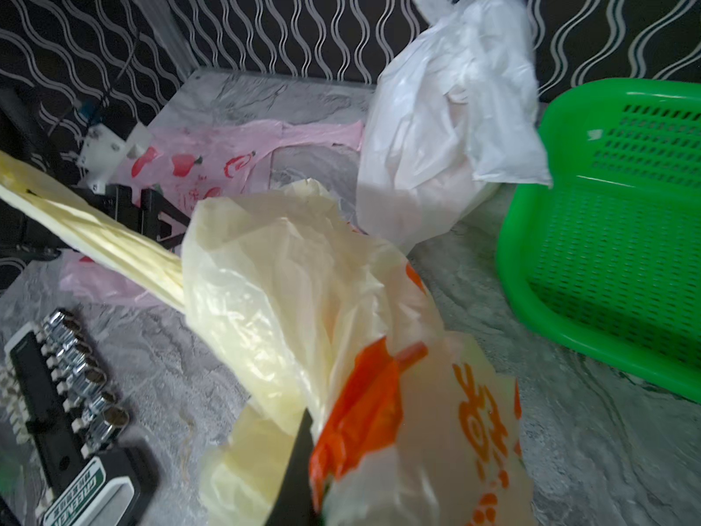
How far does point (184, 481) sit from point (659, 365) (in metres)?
0.409

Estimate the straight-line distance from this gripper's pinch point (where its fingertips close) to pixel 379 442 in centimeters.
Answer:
4.0

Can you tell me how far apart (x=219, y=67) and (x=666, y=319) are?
853 millimetres

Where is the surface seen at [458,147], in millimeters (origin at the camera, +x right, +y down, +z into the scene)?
(99, -101, 282)

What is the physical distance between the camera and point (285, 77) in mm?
598

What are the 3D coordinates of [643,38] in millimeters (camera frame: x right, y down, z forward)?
(352, -254, 385)

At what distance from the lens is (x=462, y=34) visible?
27.1cm

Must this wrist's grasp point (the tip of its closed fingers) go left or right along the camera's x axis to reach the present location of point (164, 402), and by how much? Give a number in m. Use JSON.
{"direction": "left", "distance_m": 0.213}

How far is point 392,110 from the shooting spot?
0.268 m

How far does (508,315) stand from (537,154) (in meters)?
0.190

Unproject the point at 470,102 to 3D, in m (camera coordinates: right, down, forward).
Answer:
(0.099, -0.126, 0.255)

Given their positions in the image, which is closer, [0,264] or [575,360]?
[575,360]

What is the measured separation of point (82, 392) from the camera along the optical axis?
12.93 inches

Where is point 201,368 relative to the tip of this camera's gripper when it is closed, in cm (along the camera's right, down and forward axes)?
(-17.3, 7.0, 24.8)

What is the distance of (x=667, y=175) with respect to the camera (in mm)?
352

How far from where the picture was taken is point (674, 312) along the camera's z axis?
0.311 metres

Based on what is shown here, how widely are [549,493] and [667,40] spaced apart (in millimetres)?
489

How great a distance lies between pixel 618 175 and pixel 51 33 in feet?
2.866

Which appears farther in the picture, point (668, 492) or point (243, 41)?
point (243, 41)

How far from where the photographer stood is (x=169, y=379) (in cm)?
34.2

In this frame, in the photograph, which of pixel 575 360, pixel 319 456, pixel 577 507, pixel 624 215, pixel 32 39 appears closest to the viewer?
pixel 319 456

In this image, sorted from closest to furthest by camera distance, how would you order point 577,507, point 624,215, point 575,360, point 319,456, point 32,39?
point 319,456 → point 577,507 → point 575,360 → point 624,215 → point 32,39

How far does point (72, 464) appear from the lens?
0.973 ft

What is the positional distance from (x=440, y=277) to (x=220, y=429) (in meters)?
0.294

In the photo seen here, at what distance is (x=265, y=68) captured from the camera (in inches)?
24.49

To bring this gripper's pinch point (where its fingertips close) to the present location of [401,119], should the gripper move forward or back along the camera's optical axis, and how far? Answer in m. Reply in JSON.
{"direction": "forward", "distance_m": 0.172}
